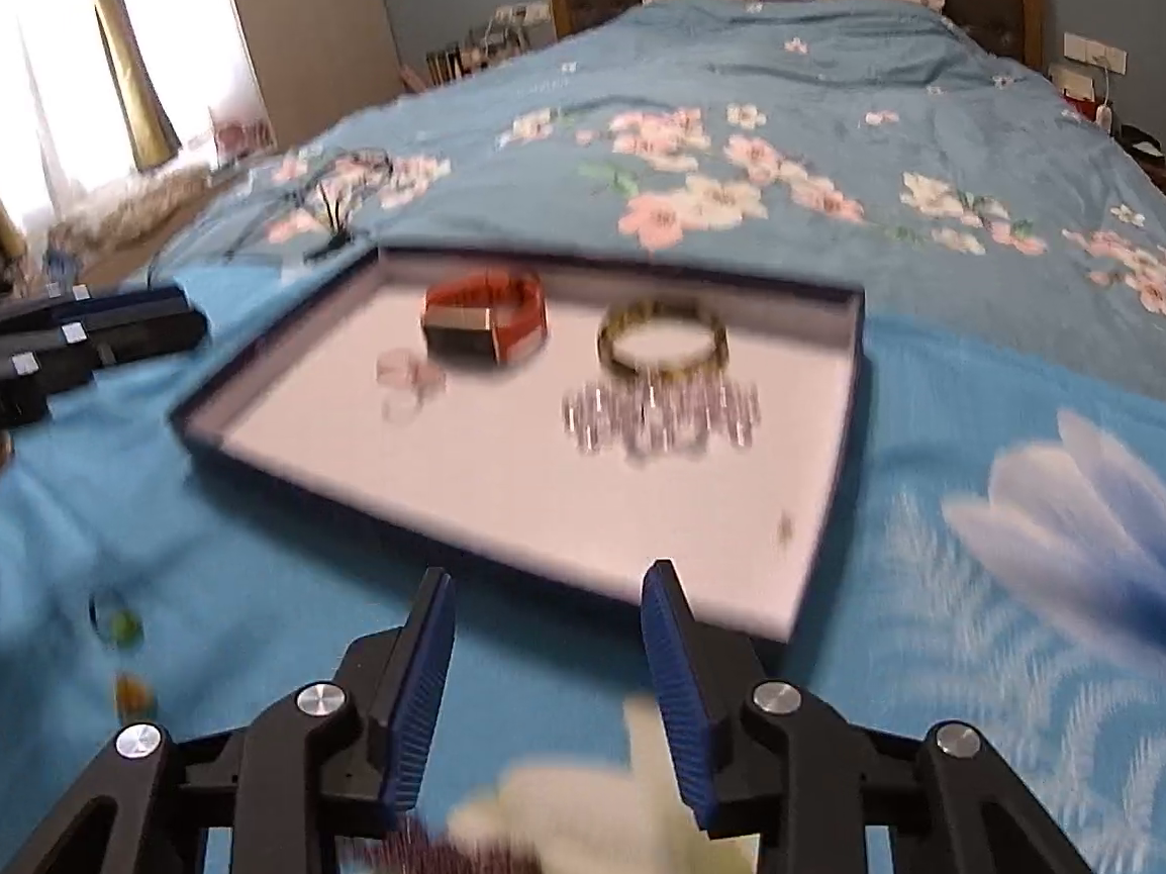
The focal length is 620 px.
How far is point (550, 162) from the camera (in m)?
0.637
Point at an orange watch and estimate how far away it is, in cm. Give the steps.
Position in the image: (504, 331)
Edges: (421, 317), (545, 317)
Span in pixels = 545 - 421 = 124 px
True span ≈ 6.3 cm
Distance = focal length × true span / span in pixels = 620 × 6.3 / 124 = 31.5 cm
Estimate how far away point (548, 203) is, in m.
0.574
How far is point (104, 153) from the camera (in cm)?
188.0
